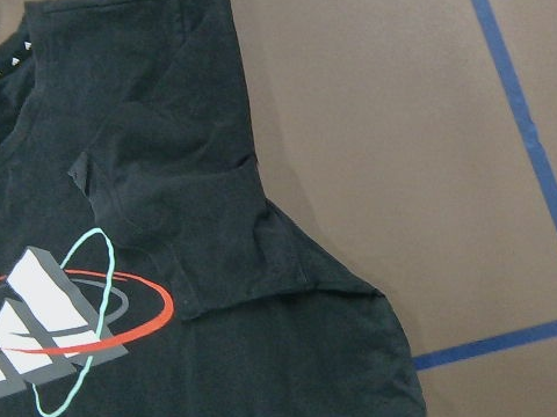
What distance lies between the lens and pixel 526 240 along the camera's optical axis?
1.127 ft

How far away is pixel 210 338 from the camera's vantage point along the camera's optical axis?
0.40 metres

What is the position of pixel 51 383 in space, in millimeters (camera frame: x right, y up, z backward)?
(-189, -146, -443)

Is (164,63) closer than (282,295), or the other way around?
(282,295)

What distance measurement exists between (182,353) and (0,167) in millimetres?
230

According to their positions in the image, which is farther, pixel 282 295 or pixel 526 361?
pixel 282 295

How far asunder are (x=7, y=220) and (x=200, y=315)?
20.0 cm

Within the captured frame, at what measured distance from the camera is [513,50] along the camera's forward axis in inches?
13.83

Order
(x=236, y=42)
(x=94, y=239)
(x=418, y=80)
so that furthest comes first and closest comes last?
(x=94, y=239), (x=236, y=42), (x=418, y=80)

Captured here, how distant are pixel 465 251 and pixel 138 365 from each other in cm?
26.0

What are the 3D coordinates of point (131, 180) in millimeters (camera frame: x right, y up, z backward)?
(-114, 22, -416)

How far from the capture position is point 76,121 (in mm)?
447

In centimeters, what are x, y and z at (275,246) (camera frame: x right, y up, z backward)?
(-0.2, -2.6, -37.2)

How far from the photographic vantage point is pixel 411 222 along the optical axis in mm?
365

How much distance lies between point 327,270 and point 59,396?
0.829ft

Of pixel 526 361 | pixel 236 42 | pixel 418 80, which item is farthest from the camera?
pixel 236 42

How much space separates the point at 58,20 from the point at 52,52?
1.06 inches

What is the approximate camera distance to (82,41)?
0.45 m

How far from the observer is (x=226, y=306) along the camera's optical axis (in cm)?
39.1

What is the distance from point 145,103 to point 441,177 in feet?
0.76

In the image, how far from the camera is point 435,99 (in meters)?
0.36

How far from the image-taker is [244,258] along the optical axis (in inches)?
14.87
